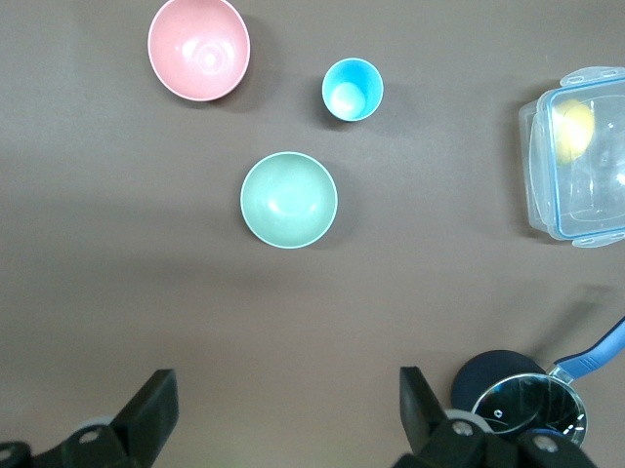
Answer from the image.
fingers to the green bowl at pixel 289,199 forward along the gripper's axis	42 cm
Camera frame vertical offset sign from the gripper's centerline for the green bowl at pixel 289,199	up
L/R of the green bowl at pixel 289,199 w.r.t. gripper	left
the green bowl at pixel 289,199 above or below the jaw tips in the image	above
